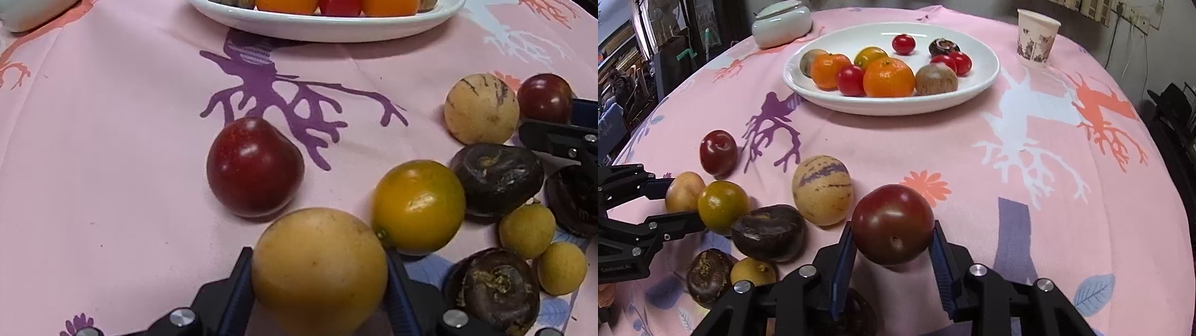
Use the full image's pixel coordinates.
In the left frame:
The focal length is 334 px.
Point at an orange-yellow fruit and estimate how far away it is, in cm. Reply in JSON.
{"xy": [418, 205], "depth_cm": 11.6}
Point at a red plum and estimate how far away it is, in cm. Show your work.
Pixel: (254, 167)
Edge pixels: (215, 137), (289, 202)
Span in the image = sqrt((289 - 215)**2 + (202 - 137)**2) = 98 px
True span ~ 3.9 cm
Depth = focal length * true span / span in the image = 334 * 3.9 / 98 = 13.3 cm
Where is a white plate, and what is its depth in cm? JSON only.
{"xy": [318, 35], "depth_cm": 19.4}
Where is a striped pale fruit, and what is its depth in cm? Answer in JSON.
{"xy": [481, 107], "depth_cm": 15.1}
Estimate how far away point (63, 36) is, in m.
0.23
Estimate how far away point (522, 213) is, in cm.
12.7
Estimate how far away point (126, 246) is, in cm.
13.0
